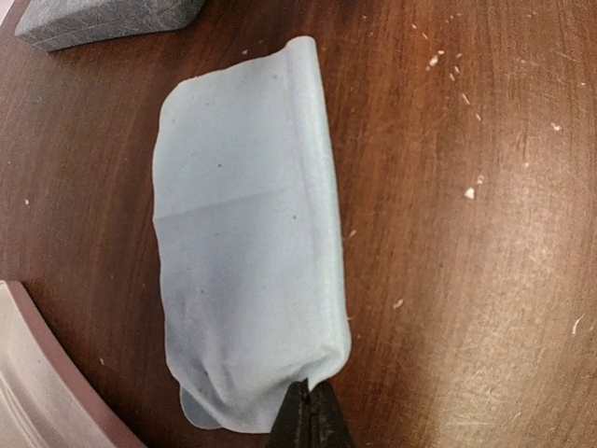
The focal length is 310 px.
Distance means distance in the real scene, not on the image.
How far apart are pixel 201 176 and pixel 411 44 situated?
0.091 metres

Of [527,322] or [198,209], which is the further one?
[198,209]

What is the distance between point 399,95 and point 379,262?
0.056m

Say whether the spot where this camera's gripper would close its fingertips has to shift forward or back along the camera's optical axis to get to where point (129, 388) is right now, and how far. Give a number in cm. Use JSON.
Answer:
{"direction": "forward", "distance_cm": 2.0}

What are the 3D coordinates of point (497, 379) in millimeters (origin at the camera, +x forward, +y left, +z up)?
(82, -63, -48)

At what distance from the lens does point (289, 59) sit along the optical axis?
0.327ft

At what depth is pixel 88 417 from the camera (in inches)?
3.93

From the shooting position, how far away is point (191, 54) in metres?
0.116

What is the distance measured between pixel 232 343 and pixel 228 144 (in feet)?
0.224

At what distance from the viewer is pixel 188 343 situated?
104mm

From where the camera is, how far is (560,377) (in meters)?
0.076

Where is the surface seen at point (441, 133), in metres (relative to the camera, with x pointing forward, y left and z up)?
(0.092, -0.044, 0.033)

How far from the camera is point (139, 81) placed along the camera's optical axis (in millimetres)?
122

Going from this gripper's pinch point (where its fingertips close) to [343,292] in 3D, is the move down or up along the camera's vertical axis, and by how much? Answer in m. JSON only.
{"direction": "up", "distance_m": 0.035}

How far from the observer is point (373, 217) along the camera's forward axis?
95mm

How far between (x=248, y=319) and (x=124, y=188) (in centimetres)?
7.9

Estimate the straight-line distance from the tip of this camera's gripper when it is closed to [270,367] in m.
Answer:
0.016

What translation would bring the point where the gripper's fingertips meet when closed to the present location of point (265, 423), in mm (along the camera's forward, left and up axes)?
(3, 16, -13)

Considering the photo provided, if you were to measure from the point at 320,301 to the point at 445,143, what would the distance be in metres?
0.064

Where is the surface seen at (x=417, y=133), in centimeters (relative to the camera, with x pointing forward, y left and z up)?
(9.4, -3.6, 3.2)

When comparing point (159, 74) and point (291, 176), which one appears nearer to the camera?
point (291, 176)

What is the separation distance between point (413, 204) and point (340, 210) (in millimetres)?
23

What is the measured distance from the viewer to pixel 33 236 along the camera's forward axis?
0.447ft

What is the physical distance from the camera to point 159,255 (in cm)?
11.0

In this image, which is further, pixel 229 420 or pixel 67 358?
pixel 67 358
